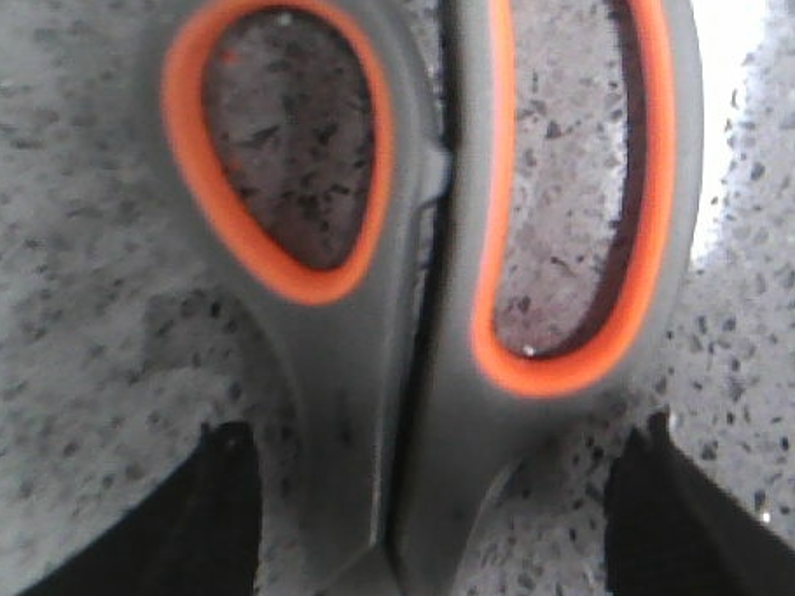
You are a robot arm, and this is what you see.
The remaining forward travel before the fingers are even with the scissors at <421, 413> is 1.3 cm.
